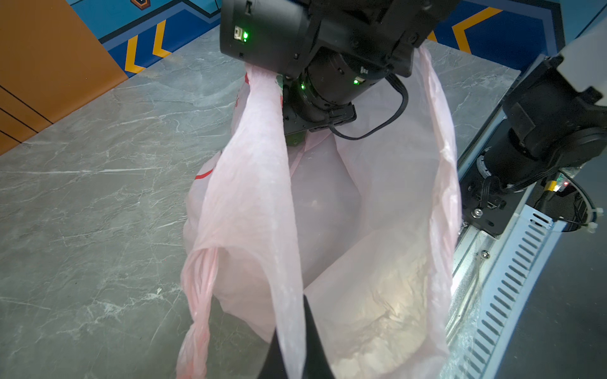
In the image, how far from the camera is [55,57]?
0.471m

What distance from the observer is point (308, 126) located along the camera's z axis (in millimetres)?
234

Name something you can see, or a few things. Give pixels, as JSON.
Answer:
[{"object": "twisted handle strand", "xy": [197, 295]}]

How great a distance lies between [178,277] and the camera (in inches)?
11.90

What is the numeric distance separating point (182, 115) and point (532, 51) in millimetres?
739

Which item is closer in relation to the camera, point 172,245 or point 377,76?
point 377,76

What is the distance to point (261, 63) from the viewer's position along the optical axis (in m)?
0.142

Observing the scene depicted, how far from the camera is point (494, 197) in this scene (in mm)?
292

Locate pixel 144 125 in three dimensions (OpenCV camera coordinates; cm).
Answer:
(-32.6, -12.0, 46.0)

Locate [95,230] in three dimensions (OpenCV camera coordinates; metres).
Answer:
(-0.333, 0.070, 0.353)

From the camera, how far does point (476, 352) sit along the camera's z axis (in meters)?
0.230

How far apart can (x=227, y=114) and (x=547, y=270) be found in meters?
0.543

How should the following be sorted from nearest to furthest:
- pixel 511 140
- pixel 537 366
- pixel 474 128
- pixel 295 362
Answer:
pixel 295 362 < pixel 537 366 < pixel 511 140 < pixel 474 128

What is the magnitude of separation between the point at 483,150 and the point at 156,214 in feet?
1.755

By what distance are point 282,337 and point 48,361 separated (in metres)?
0.408

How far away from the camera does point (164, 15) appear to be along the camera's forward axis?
1.858 feet

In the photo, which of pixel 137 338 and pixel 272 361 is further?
pixel 137 338

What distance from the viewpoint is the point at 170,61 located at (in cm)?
56.8
